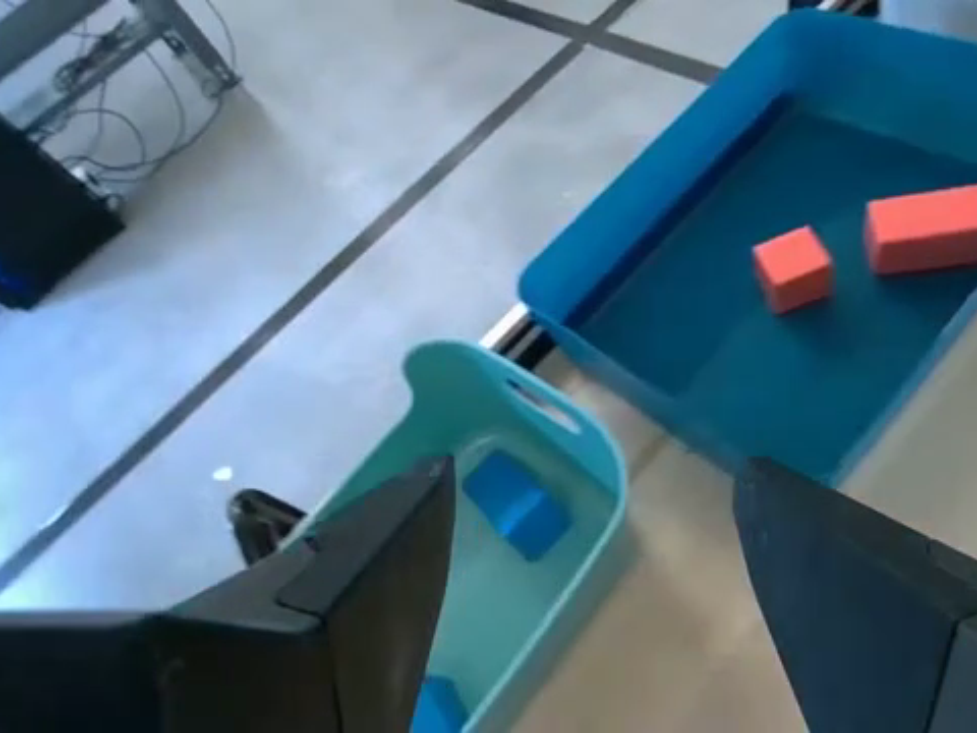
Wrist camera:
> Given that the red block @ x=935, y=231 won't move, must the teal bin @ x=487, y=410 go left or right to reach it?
Right
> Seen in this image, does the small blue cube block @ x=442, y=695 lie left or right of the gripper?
Left
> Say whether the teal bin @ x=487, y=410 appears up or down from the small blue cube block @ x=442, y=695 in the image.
Up
